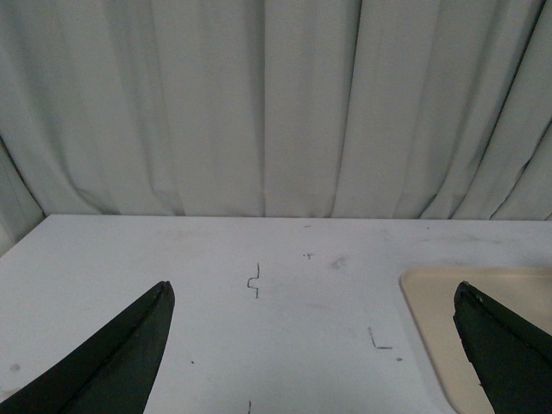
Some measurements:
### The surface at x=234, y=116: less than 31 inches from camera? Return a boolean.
true

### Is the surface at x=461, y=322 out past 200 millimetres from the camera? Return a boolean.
false

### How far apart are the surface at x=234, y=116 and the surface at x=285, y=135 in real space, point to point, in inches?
Close to 3.1 inches.

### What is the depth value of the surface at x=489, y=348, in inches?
About 3.4 inches.

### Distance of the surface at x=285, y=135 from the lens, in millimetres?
Its depth is about 509 millimetres.

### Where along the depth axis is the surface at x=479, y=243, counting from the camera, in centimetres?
I'd say 56.0 centimetres.

